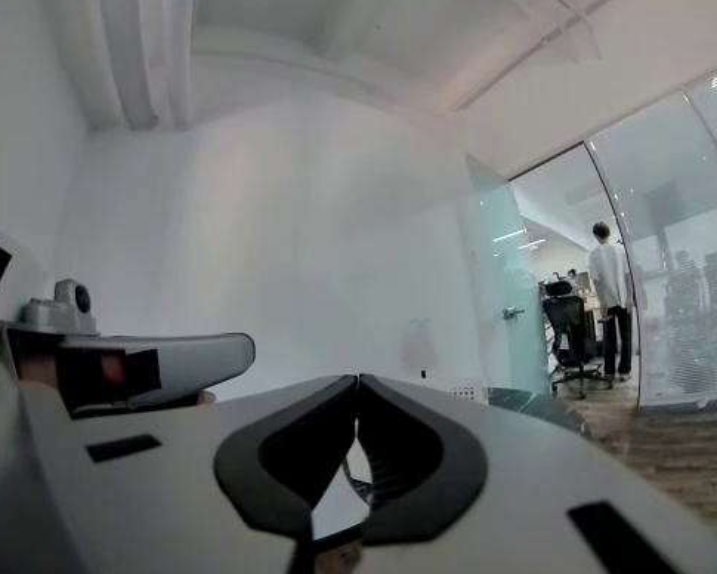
- Find the depth of the spot at (255, 167). Report lengths in millimetres.
- The depth is 896 millimeters.
- Out of the spot at (361, 209) and the spot at (155, 228), which one is the farther away?
- Looks like the spot at (361, 209).
- distance camera the spot at (306, 336)
Report lengths in millimetres.
- Maybe 895 millimeters.
- How far away from the viewer does the spot at (263, 218) sit? Report lengths in millimetres.
- 889 millimeters, roughly.
- Give the 3D distance separating the spot at (495, 379) and the spot at (306, 336). Report lengths in millimetres.
- Roughly 1356 millimeters in a straight line.
- For this image, determine the depth of the spot at (495, 379). Report lengths in millimetres.
- Looks like 1386 millimeters.
- Give me the range from the camera to the spot at (393, 196). Report lengths in millimetres.
- Roughly 1242 millimeters.
